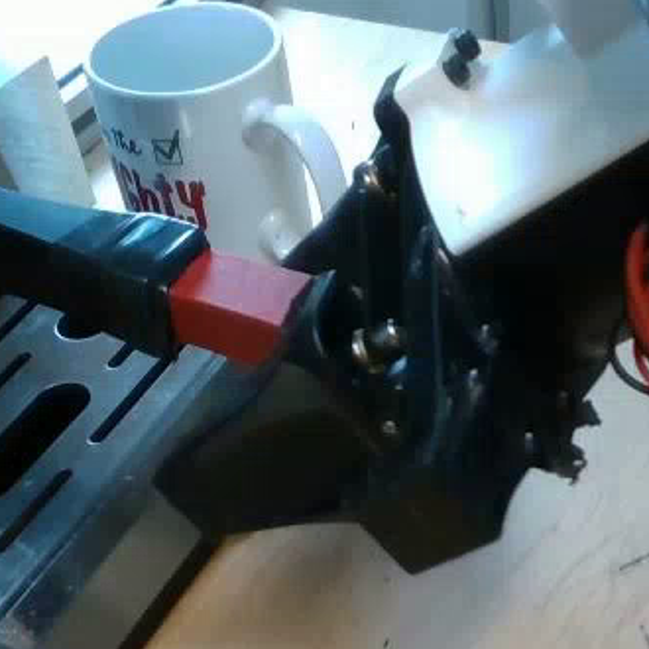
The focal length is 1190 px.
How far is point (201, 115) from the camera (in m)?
0.466
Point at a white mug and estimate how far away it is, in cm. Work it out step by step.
Position in the image: (205, 132)
Endpoints: (119, 179), (290, 100)
Apparent size = sqrt((290 - 119)**2 + (179 - 100)**2) = 188 px
Physical size ~ 7.9 cm
Distance from the camera = focal length * physical size / apparent size = 1190 * 7.9 / 188 = 50.0 cm
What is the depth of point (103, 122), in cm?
48.9
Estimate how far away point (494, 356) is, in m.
0.214
